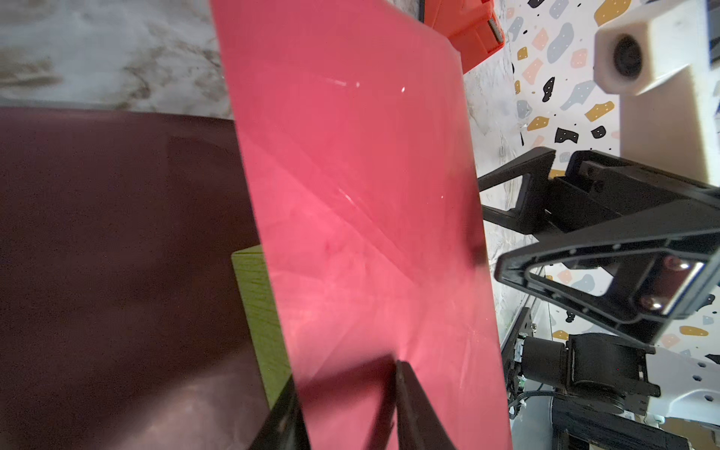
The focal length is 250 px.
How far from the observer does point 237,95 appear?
5.0cm

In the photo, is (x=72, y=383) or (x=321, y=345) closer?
(x=321, y=345)

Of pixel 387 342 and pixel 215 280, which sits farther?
pixel 215 280

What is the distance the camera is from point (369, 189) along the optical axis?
0.08m

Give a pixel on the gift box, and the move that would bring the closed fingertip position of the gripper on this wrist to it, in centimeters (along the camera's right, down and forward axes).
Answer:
[253, 311], offset (-4.9, -1.7, 3.0)

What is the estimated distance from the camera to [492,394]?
0.16 m

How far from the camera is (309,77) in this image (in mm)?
61

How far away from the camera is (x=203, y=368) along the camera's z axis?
11.6 centimetres

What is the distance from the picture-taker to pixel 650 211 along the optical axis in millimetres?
111

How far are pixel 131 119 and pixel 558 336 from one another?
89.2cm

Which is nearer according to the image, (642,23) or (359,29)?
(359,29)

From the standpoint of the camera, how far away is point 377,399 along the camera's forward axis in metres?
0.08

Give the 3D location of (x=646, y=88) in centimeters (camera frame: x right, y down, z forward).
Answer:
(13.8, -6.6, 12.0)

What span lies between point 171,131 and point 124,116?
1.5cm

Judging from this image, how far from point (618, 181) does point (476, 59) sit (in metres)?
0.18

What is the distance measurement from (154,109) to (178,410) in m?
0.12

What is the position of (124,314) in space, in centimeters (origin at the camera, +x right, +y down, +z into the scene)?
(-9.0, 2.8, 9.8)

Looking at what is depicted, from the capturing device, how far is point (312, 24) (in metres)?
0.06
